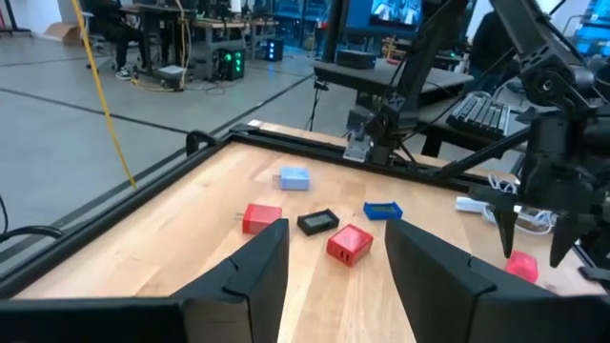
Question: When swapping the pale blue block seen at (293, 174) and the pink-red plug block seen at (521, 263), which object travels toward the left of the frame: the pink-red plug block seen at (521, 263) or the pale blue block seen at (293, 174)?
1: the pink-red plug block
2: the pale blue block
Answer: 1: the pink-red plug block

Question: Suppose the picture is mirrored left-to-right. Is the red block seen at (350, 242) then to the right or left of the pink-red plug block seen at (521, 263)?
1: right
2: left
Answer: 1: right

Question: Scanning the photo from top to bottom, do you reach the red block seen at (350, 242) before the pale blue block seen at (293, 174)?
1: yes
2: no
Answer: 2: no

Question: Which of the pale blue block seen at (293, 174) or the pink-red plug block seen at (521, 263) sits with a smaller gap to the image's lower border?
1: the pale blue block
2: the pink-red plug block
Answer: 2: the pink-red plug block

